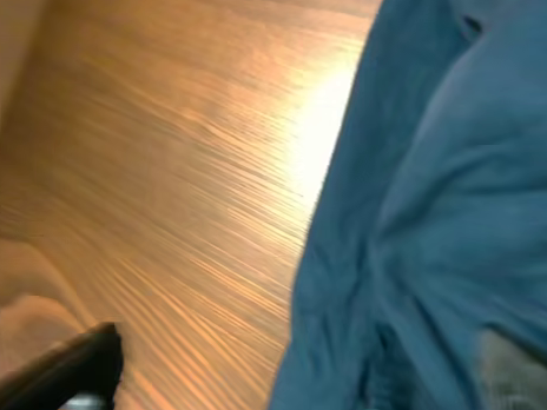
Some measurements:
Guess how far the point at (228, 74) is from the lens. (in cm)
30.3 cm

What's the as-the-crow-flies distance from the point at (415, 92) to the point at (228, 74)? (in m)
0.146 m

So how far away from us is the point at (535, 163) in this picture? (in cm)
19.8 cm

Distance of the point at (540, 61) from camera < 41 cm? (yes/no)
Yes

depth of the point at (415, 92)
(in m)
0.234 m

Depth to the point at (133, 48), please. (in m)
0.355 m

